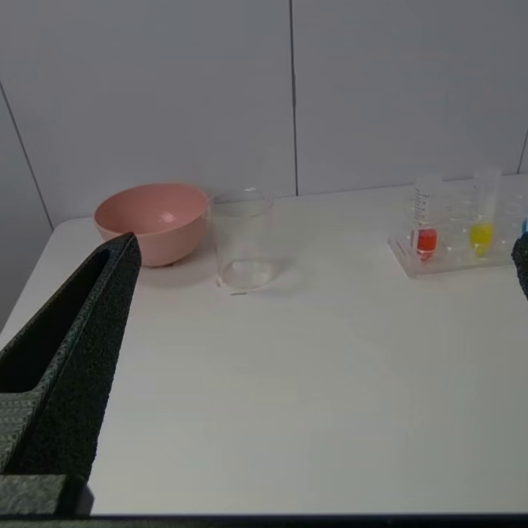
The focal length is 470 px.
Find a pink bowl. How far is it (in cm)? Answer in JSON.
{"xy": [158, 210], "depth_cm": 67.5}
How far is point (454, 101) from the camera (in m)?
0.73
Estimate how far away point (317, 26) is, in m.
0.64
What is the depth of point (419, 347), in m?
0.49
